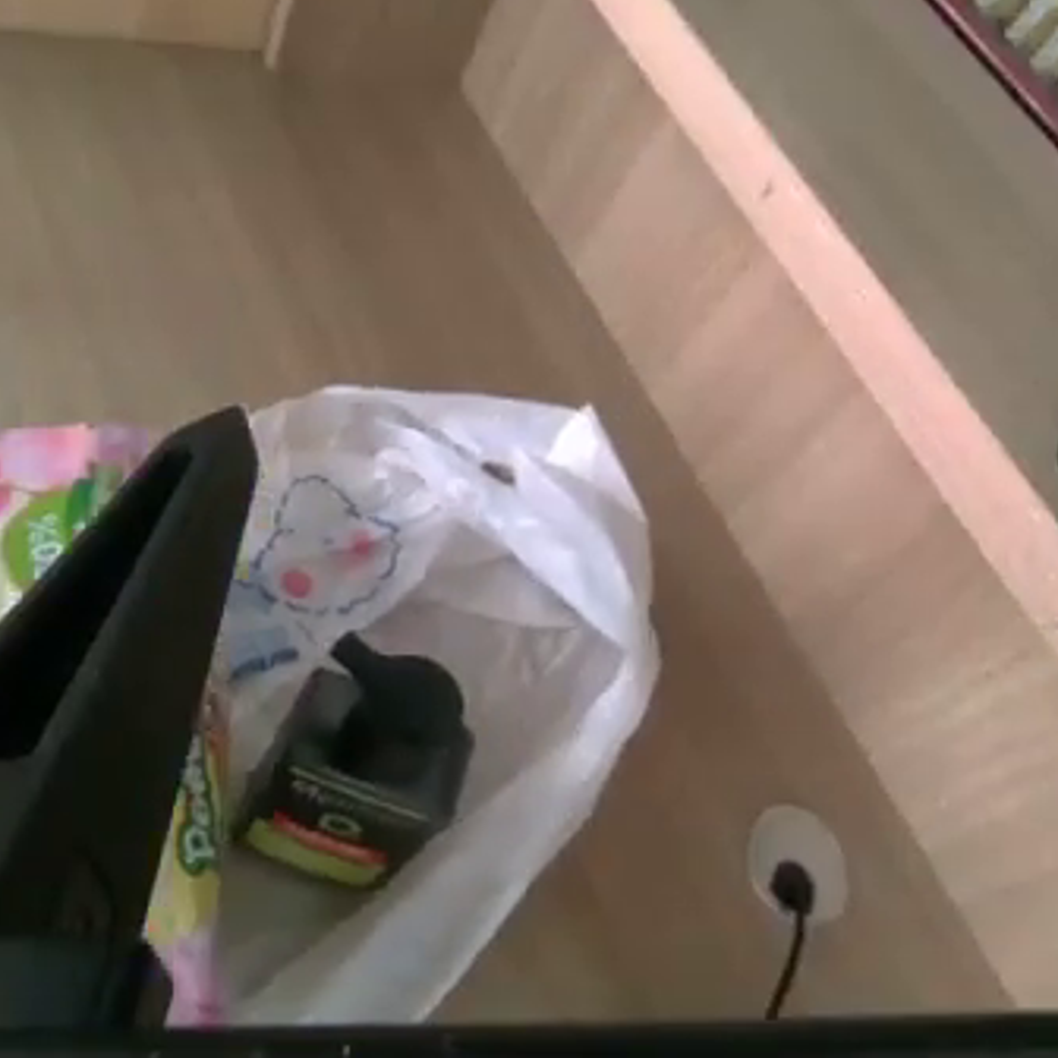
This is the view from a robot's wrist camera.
Question: Teleop here, how wide is the bottle @ (x=357, y=760) so I can set the jaws, in cm?
Answer: Around 6.0 centimetres.

Question: What's the distance between the bottle @ (x=357, y=760) and the bag @ (x=483, y=555), in cm?
Answer: Around 16.6 centimetres.

Question: The bottle @ (x=357, y=760) — depth, in cm?
Answer: Around 32.2 centimetres.

Question: Could you estimate how far the bag @ (x=483, y=555) is from the camera, in cm?
Answer: Around 47.7 centimetres.

